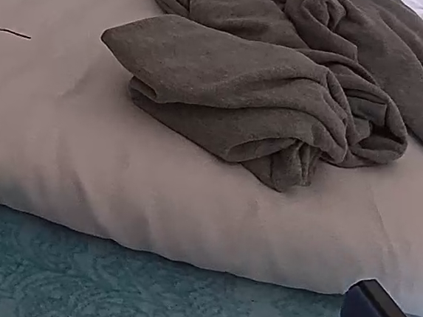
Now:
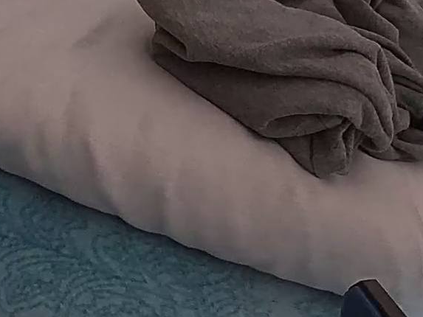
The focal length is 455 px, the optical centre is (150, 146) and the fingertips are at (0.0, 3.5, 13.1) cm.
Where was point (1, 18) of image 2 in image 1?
out of view
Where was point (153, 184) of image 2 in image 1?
[136, 210]
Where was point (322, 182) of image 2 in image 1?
[282, 195]
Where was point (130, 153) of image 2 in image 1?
[113, 186]
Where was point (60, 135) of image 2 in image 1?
[55, 175]
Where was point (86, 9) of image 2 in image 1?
[71, 63]
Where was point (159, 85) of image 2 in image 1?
[135, 125]
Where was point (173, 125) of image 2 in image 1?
[148, 159]
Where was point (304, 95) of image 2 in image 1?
[257, 123]
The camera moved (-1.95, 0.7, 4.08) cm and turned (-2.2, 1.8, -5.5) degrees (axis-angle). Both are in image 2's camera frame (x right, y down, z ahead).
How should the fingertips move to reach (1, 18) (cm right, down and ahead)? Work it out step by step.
In image 1: out of view, so can't triangulate
Depth ~ 24.3 cm
Right of the camera ~ -8.5 cm
Down from the camera ~ -7.4 cm
Offset = (right, down, depth) - fingertips = (-8.5, -7.4, 24.3) - (0.0, 3.5, 13.1) = (-8.5, -10.9, 11.2) cm
Is that point where the fingertips would close? no
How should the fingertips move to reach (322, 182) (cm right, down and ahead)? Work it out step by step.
In image 1: (282, 195)
Lens distortion: large, but it mostly cancels out here
Corrected for the turn = (282, 195) rotated by (2.2, -1.8, 5.5) degrees = (262, 189)
Parallax in x = 262 - 322 = -60 px
Pixels from centre = 262 - 150 = 112 px
Depth = (focal length * move right - pixels from centre * move ahead) / parallax = (455 * (-1.95) - 112 * 4.08) / (-60) = (-887.25 - 456.96) / (-60) = -1344.21 / (-60) = 22.4 cm
Right of the camera ~ 8.9 cm
Down from the camera ~ 1.9 cm
Offset = (right, down, depth) - fingertips = (8.9, 1.9, 22.4) - (0.0, 3.5, 13.1) = (8.9, -1.6, 9.3) cm
Is that point where the fingertips would close? no
